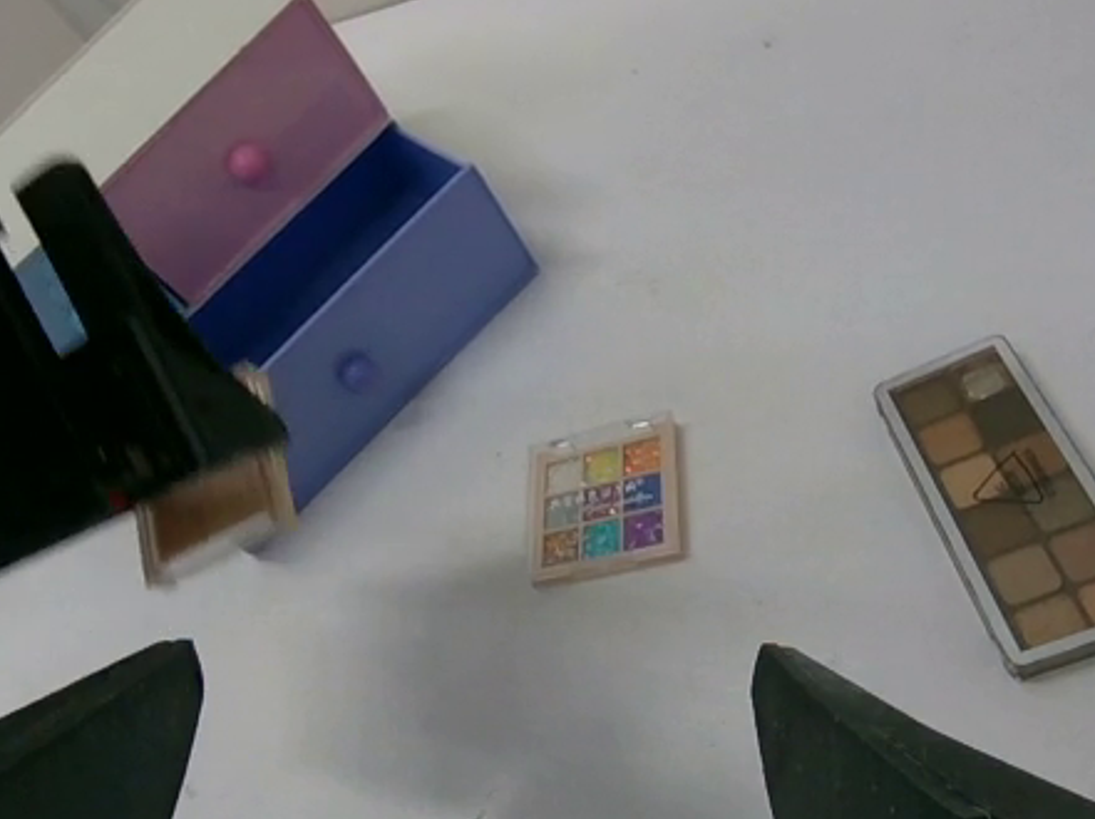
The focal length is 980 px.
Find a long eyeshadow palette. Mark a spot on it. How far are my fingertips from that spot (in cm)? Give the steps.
Where the fingertips would meet: at (470, 669), depth ≈ 14.9 cm
Long eyeshadow palette: at (1063, 586), depth ≈ 32.1 cm
Forward = object depth − fingertip depth = 32.1 − 14.9 = 17.2 cm
Right of the fingertips ≈ 19.0 cm
Down from the fingertips ≈ -0.5 cm
Straight-line distance = √(forward² + right² + down²) = √(17.2² + 19.0² + (-0.5)²) = 25.6 cm
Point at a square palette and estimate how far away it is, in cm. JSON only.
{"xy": [604, 487], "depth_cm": 43.8}
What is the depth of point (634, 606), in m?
0.403
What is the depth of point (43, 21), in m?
0.836
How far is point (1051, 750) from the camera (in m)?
0.305
